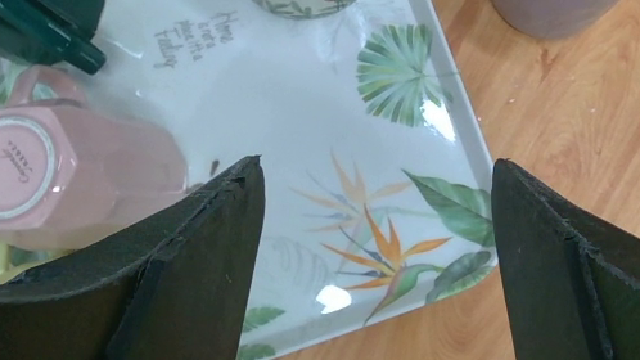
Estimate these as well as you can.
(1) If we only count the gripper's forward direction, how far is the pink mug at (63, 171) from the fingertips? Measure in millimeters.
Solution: Along where the gripper points, the separation between its tips and the pink mug at (63, 171) is 55 mm.
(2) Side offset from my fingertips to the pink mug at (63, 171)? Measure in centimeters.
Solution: The side offset from the fingertips to the pink mug at (63, 171) works out to 14.5 cm left.
